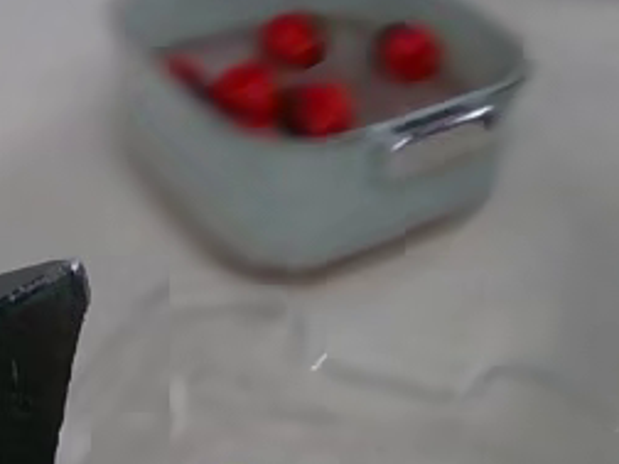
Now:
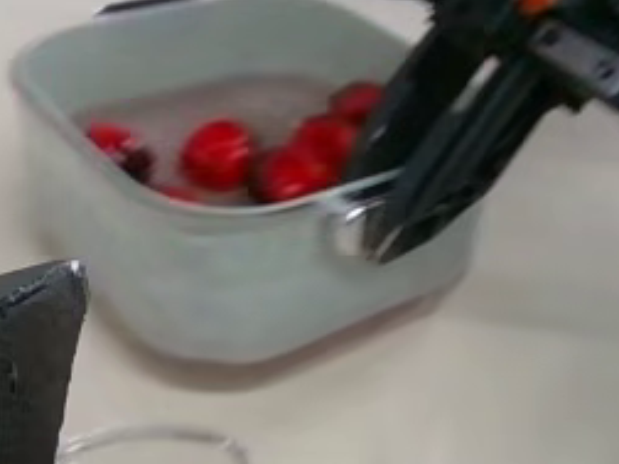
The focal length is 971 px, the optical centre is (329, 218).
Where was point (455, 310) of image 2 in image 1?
[481, 223]
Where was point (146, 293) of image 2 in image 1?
[223, 198]
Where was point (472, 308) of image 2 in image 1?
[496, 220]
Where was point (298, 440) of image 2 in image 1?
[342, 324]
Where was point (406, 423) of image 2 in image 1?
[432, 315]
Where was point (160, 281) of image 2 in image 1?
[236, 189]
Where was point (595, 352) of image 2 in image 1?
[598, 266]
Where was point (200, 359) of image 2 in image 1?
[265, 255]
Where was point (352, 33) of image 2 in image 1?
out of view
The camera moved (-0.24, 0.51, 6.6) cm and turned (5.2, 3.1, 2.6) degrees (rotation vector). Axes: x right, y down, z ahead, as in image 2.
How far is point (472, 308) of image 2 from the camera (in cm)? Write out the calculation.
Same point in image 1: (496, 220)
Lens distortion: small
Without the rotation = (496, 220) rotated by (-5.2, -3.1, -2.6) degrees = (445, 302)
Shift in x = 445 - 472 = -27 px
Pixels from centre = 445 - 329 = 116 px
Depth = (focal length * move right - pixels from centre * move ahead) / shift = (971 * (-0.24) - 116 * 6.6) / (-27) = (-233.04 - 765.6) / (-27) = -998.64 / (-27) = 37.0 cm
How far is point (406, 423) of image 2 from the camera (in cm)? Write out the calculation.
Same point in image 1: (432, 315)
Lens distortion: small
Without the rotation = (432, 315) rotated by (-5.2, -3.1, -2.6) degrees = (386, 401)
Shift in y = 401 - 423 = -22 px
Pixels from centre = 401 - 218 = 183 px
Depth = (focal length * move down - pixels from centre * move ahead) / shift = (971 * 0.51 - 183 * 6.6) / (-22) = (495.21 - 1207.8) / (-22) = -712.59 / (-22) = 32.4 cm
